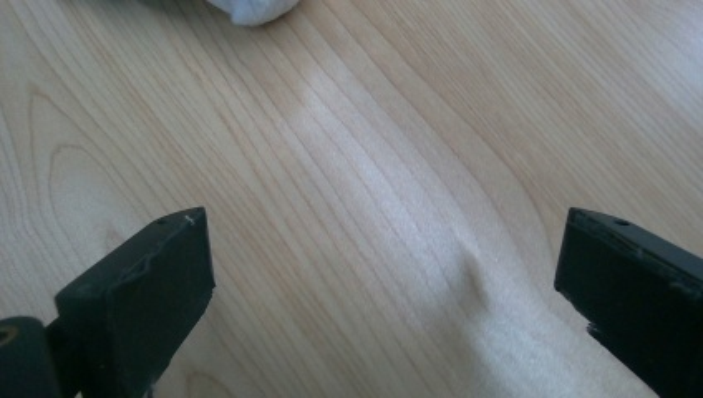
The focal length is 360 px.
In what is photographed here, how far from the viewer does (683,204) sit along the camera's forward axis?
13.5 cm

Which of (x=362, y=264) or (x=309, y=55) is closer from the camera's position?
(x=362, y=264)

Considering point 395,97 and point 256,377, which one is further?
point 395,97

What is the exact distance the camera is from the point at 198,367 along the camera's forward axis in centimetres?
11.7

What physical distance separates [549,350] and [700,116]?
11.6 centimetres

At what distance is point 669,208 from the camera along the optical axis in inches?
5.30

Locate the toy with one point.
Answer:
[249,9]

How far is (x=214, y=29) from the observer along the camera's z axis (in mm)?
154

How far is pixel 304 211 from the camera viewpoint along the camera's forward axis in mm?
132

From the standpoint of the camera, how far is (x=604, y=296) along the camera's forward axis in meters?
0.075

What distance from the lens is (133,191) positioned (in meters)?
0.133

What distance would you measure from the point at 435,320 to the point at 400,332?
13 mm

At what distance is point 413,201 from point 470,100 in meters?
0.050

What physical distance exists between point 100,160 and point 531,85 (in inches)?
6.87

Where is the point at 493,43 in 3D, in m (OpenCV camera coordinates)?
(0.062, -0.067, 0.154)

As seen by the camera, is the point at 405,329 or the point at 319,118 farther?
the point at 319,118

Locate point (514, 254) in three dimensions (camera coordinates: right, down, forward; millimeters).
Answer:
(59, 20, 129)

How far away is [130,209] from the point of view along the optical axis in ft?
0.432
